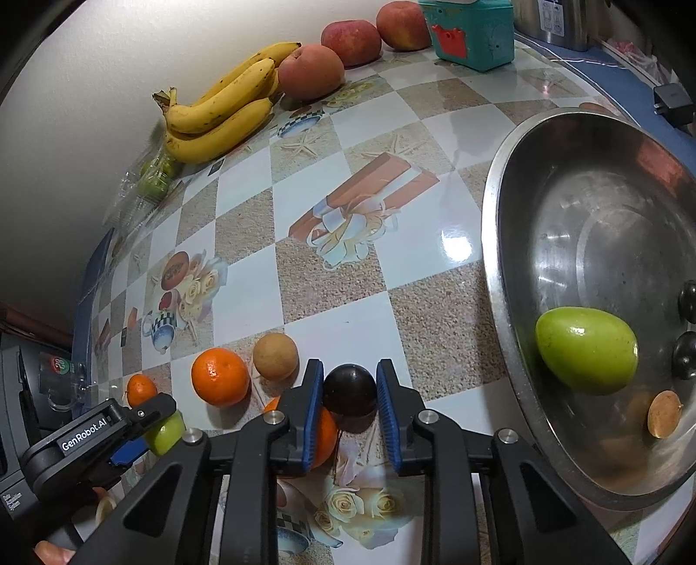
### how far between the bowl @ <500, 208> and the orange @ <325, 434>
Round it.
13 centimeters

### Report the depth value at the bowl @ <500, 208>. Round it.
10 centimeters

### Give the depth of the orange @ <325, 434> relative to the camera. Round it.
11 centimeters

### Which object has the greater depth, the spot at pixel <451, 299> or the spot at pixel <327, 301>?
the spot at pixel <327, 301>

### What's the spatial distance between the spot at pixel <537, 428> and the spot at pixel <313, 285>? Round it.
14 centimeters

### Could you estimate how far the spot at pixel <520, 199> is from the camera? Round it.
11 centimeters

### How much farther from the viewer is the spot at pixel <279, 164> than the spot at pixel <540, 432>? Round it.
14 centimeters

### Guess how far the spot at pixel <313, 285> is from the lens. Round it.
16 centimeters

